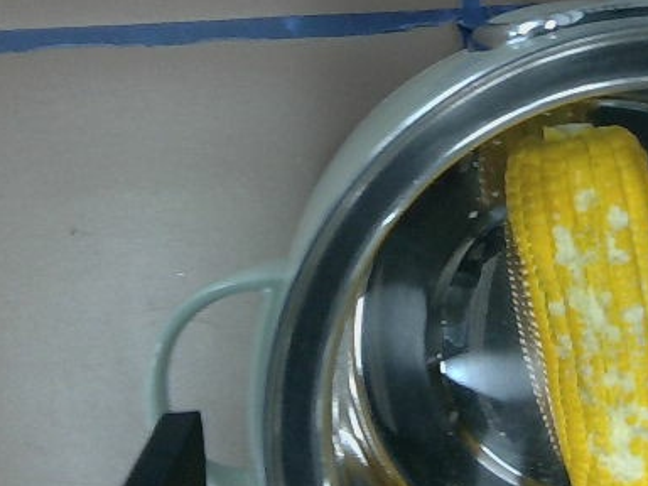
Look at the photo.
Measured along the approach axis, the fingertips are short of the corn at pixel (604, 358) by 4.2 inches.
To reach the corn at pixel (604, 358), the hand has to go right.
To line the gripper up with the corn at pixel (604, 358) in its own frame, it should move 2.6 inches to the right and 1.1 inches down.
